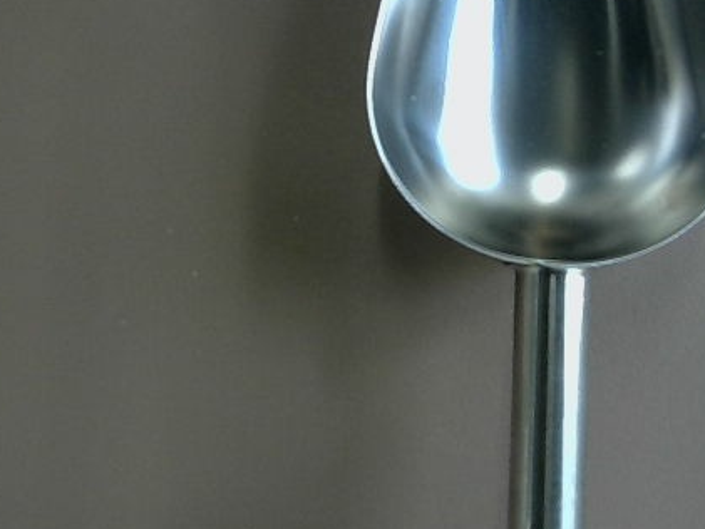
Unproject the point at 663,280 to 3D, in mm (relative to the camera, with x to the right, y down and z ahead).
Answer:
(91, 5, 223)

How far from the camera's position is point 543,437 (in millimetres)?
227

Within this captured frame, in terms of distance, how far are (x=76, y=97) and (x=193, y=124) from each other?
0.040 m

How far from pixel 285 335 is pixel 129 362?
2.01 inches

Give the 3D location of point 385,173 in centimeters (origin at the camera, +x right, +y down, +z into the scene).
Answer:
(1.0, -2.8, 23.5)

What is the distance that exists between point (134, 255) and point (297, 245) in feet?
0.171

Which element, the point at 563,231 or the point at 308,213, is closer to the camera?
the point at 563,231

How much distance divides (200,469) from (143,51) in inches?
5.22

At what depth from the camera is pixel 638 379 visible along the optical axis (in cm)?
22.6

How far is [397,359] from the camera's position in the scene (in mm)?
237

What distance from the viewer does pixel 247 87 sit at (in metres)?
0.240

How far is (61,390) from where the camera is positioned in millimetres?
257

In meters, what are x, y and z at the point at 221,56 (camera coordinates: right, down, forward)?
(-0.041, -0.065, 0.241)

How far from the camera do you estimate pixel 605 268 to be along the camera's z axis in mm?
225

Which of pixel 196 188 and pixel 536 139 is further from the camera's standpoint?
pixel 196 188

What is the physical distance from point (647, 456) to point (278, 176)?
138mm

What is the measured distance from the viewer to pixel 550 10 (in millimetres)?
210

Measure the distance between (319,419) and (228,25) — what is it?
12.5cm

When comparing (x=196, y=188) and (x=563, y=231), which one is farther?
(x=196, y=188)

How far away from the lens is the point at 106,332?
253 mm

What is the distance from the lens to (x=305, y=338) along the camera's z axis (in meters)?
0.242
